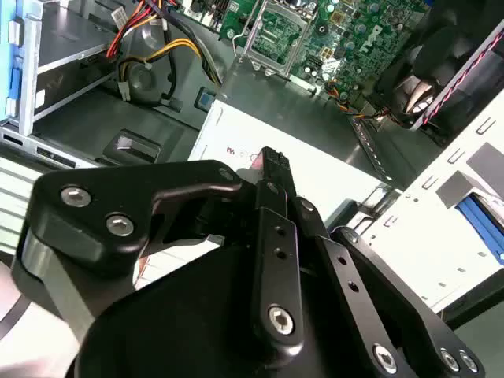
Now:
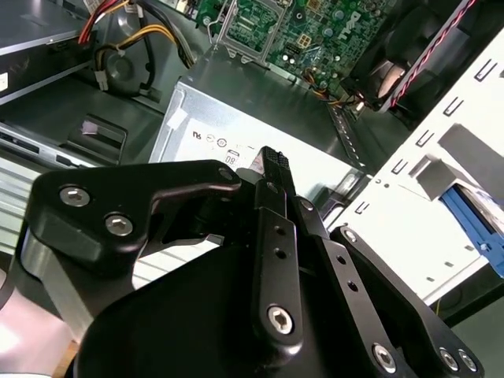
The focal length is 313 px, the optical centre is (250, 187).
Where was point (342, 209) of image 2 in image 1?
[371, 222]
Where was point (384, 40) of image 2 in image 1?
[409, 55]
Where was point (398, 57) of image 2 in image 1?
[427, 74]
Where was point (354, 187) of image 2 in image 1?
[382, 201]
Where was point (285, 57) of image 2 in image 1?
[307, 70]
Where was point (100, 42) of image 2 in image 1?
[124, 53]
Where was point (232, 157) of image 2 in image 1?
hidden
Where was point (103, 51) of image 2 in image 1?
[127, 63]
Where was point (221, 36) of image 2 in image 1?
[246, 49]
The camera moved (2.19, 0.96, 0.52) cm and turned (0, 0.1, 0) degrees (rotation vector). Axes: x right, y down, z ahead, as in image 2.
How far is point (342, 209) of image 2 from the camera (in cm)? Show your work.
Same point in image 1: (371, 222)
Lens distortion: small
Without the rotation = (371, 222) rotated by (0, -0.1, 0) degrees = (370, 222)
Parallax in x = 370 − 342 = 28 px
Pixels from centre = 370 − 250 = 120 px
Depth = (focal length × move right − pixels from centre × move ahead) / parallax = (313 × 2.19 − 120 × 0.52) / 28 = (685.47 − 62.4) / 28 = 623.07 / 28 = 22.3 cm
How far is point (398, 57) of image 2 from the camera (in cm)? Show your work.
Same point in image 1: (427, 74)
Lens distortion: small
Without the rotation = (427, 74) rotated by (0, -0.1, 0) degrees = (426, 74)
Parallax in x = 426 − 398 = 28 px
Pixels from centre = 426 − 250 = 176 px
Depth = (focal length × move right − pixels from centre × move ahead) / parallax = (313 × 2.19 − 176 × 0.52) / 28 = (685.47 − 91.52) / 28 = 593.95 / 28 = 21.2 cm
